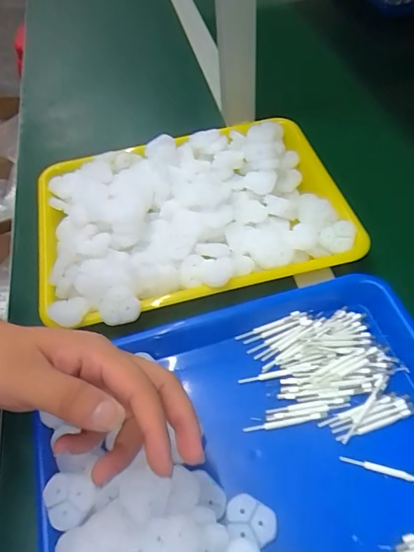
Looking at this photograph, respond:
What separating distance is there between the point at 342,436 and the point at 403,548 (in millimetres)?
81

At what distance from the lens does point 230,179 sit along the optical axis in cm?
50.7

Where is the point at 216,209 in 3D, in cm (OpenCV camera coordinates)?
(1.0, -7.1, 46.5)

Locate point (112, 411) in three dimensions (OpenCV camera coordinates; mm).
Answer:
(-52, 74, 238)

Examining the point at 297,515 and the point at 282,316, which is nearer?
the point at 297,515

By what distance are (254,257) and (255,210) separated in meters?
0.066

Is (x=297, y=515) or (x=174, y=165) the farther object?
(x=174, y=165)

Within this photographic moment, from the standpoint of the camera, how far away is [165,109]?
1165mm

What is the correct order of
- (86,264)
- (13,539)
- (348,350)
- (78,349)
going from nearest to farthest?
(78,349)
(13,539)
(348,350)
(86,264)

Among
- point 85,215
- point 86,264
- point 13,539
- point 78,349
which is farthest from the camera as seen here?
point 85,215

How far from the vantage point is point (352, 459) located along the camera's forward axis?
33.9 cm

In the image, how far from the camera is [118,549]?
28.2 cm

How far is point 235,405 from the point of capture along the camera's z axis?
0.373 metres

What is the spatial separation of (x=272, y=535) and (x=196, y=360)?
15.0 centimetres

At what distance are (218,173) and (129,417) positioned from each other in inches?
12.11

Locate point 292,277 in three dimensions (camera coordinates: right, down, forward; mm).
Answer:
(84, 1, 431)

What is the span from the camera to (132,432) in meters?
0.282

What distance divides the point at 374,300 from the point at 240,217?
15.9 cm

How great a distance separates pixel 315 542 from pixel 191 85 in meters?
0.869

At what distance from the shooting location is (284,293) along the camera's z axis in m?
0.412

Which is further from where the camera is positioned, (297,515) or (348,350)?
(348,350)

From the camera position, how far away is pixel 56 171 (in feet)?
1.752

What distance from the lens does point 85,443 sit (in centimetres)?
28.5
